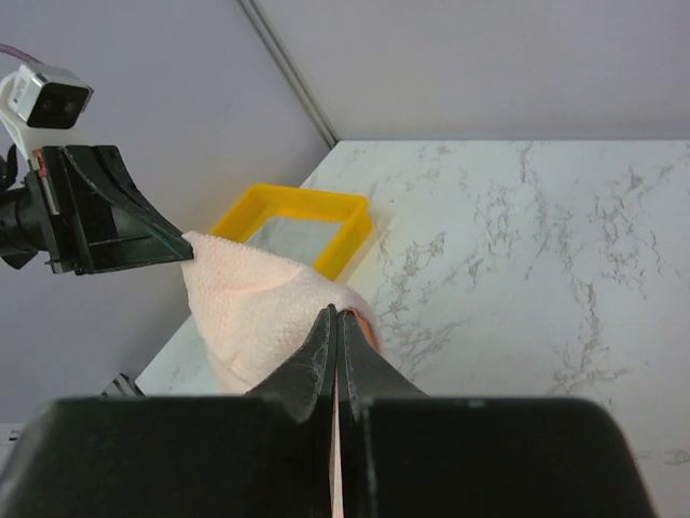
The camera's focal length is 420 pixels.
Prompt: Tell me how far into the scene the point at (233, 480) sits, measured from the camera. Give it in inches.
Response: Its depth is about 1.2 inches.

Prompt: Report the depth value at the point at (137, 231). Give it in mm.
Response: The depth is 324 millimetres.

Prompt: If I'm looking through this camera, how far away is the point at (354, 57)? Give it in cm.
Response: Approximately 82.1 centimetres.

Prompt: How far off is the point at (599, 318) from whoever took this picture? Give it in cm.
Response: It's about 45.8 centimetres away.

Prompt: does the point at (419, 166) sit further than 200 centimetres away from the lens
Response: no

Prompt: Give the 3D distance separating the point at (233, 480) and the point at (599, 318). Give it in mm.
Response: Just about 519 millimetres.

